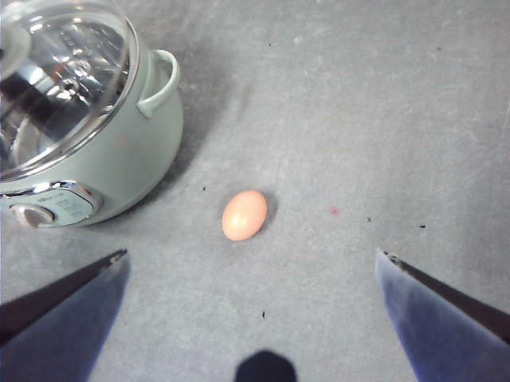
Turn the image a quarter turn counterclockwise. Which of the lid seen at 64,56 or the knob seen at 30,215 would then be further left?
The lid
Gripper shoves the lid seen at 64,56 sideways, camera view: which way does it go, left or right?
Left
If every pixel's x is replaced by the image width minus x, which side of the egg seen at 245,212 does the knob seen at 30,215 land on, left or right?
Right
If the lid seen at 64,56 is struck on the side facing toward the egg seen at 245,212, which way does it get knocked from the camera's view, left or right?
Left
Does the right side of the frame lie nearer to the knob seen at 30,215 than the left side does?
No
